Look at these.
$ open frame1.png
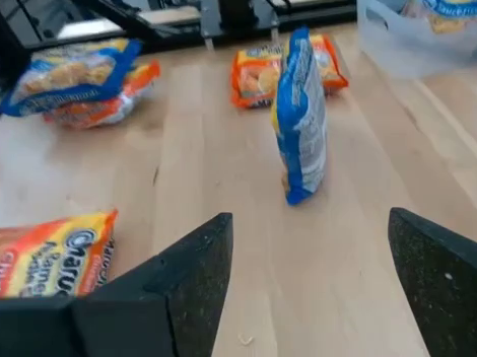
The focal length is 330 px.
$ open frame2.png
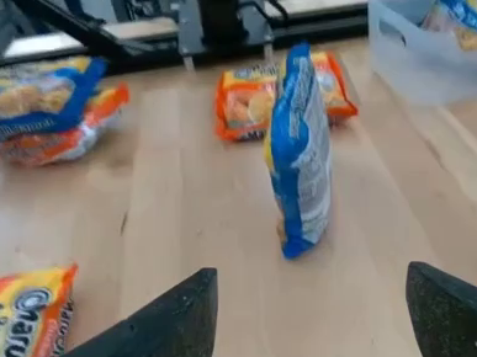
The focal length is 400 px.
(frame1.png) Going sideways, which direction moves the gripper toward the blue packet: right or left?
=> Left
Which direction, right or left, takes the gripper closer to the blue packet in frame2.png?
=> Left
